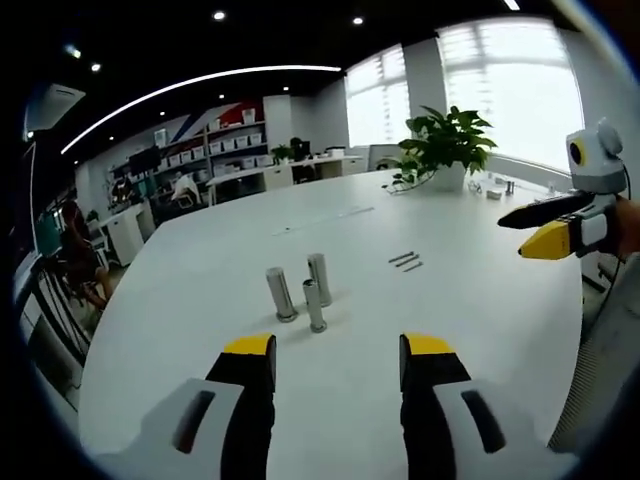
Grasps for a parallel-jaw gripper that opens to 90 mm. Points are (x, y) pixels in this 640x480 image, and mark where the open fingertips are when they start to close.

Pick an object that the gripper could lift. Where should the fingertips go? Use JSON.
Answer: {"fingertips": [[259, 310], [300, 280]]}

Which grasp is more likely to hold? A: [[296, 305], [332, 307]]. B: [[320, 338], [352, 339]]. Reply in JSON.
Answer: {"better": "A", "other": "misses"}

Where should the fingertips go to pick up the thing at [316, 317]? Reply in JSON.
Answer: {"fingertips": [[304, 324], [322, 291]]}

